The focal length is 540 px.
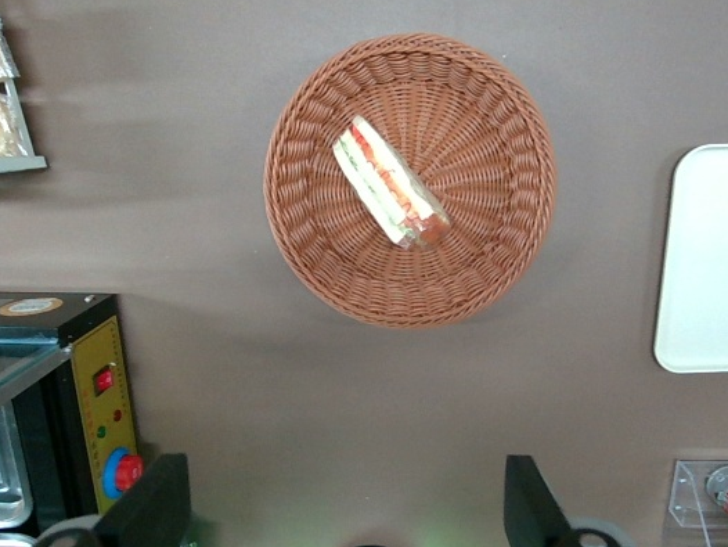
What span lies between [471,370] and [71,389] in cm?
43.7

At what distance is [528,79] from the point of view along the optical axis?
55.7 cm

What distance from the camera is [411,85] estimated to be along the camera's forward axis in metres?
0.553

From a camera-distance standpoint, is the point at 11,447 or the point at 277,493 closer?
the point at 11,447

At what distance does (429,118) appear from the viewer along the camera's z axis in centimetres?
55.8

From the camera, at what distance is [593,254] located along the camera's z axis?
0.598m

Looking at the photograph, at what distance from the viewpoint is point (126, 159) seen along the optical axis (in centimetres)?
61.0

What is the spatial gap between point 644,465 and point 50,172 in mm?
798

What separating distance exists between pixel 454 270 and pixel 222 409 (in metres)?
0.341

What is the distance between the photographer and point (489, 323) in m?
0.628

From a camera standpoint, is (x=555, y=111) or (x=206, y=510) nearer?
(x=555, y=111)

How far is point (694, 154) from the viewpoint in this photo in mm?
560

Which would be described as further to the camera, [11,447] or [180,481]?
[11,447]

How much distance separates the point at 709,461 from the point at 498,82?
54.7 cm

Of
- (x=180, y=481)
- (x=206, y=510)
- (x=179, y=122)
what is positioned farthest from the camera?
(x=206, y=510)

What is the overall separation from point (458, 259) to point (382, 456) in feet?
0.913

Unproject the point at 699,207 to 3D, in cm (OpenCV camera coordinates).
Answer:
(37.1, -7.4, 57.5)

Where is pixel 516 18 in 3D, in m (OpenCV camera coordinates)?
(0.156, -0.258, 0.544)

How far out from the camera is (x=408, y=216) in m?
0.476

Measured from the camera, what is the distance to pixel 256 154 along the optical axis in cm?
59.8

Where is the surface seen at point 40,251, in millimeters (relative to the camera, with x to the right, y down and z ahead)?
(-377, -25, 645)

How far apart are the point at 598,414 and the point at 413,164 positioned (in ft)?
1.268

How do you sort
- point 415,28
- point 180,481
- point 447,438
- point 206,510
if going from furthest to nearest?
point 206,510 → point 447,438 → point 415,28 → point 180,481
